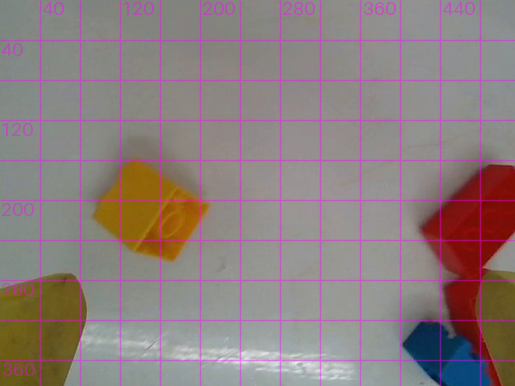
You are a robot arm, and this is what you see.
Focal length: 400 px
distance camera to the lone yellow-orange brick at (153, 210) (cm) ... 15.8
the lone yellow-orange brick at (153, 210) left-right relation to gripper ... left
